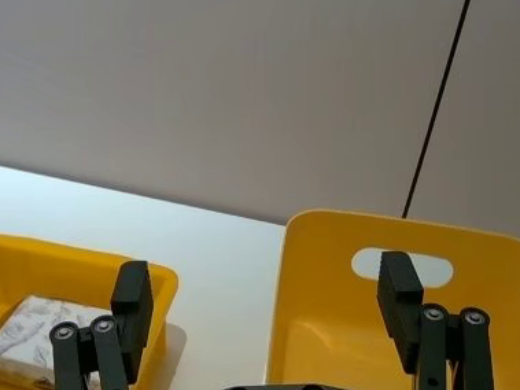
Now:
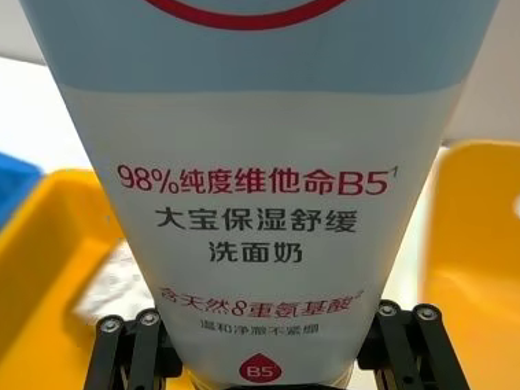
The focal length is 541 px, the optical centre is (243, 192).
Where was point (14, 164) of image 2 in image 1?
out of view
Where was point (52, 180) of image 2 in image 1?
out of view
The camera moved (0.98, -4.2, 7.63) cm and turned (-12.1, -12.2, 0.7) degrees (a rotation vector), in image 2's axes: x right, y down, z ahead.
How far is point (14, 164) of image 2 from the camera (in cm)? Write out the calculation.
Match in image 1: out of view, so can't triangulate
Depth ≈ 37.0 cm
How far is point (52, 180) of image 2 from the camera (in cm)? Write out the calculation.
Match in image 1: out of view, so can't triangulate
Depth ≈ 35.2 cm
